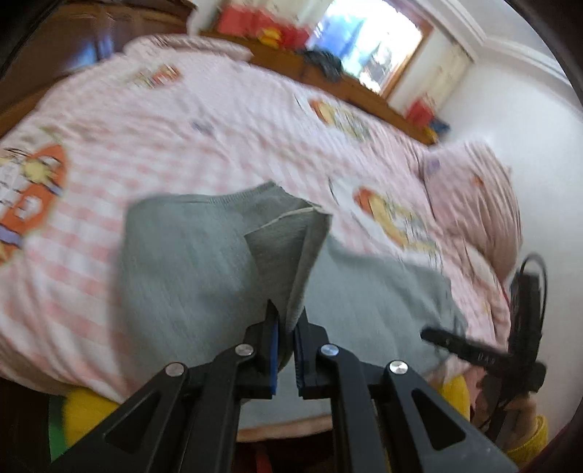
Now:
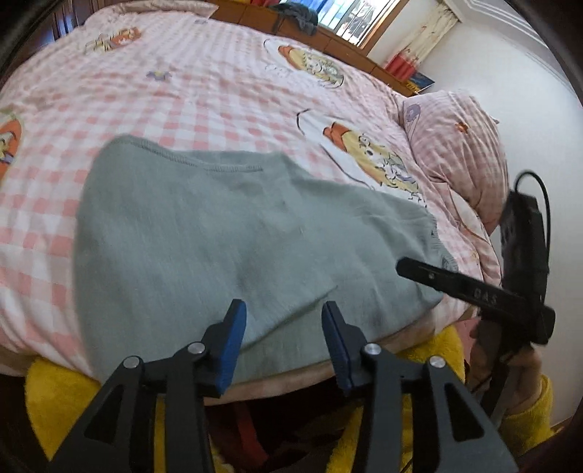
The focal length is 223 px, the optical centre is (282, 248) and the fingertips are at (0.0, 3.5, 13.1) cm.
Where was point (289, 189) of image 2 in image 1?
[329, 262]
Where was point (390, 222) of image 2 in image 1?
[410, 287]
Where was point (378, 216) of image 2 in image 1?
[400, 283]
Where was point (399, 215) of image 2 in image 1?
[418, 280]
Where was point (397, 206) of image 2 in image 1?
[417, 272]
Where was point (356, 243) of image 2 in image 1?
[380, 307]
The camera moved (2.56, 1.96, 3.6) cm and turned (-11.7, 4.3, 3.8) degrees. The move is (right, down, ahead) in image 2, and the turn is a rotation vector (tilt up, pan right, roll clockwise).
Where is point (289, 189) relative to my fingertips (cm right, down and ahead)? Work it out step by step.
Match in image 1: (329, 262)
Lens distortion: small
Without the rotation = (329, 262) rotated by (11.7, -4.3, -3.8) degrees = (311, 214)
Parallax in y = 214 - 189 = 25 px
Pixels from centre = 214 - 248 = -34 px
Depth = (focal length * move down - pixels from centre * move ahead) / parallax = (223 * 1.96 - (-34) * 3.6) / 25 = (437.08 - (-122.4)) / 25 = 559.48 / 25 = 22.4 cm
Right of the camera ~ 0.8 cm
Down from the camera ~ -6.1 cm
Offset = (right, down, depth) - fingertips = (0.8, -6.1, 22.4) - (0.0, 3.5, 13.1) = (0.8, -9.6, 9.3) cm
Between the fingers? no
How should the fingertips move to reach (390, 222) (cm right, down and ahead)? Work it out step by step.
Match in image 1: (410, 287)
Lens distortion: too large to triangulate
Estimated depth ~ 26.1 cm
Right of the camera ~ 13.9 cm
Down from the camera ~ -3.3 cm
Offset = (right, down, depth) - fingertips = (13.9, -3.3, 26.1) - (0.0, 3.5, 13.1) = (13.9, -6.8, 13.0) cm
Between the fingers? no
